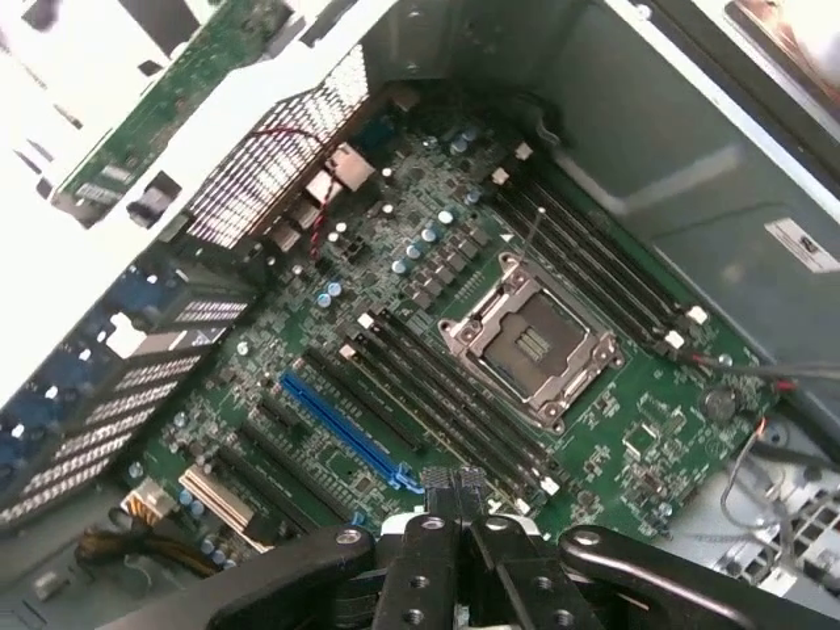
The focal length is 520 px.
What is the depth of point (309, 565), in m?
0.09
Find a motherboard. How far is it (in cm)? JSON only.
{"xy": [477, 322], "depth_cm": 31.7}
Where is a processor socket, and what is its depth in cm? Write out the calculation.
Pixel: (529, 340)
Endpoints: (483, 297), (584, 390)
Apparent span = √((584 − 483)² + (390 − 297)²) = 137 px
Real span ≈ 8.5 cm
Depth = focal length × real span ÷ apparent span = 520 × 8.5 ÷ 137 = 32.3 cm
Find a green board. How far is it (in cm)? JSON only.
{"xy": [637, 423], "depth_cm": 32.4}
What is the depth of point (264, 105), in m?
0.17
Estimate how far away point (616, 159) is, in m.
0.28
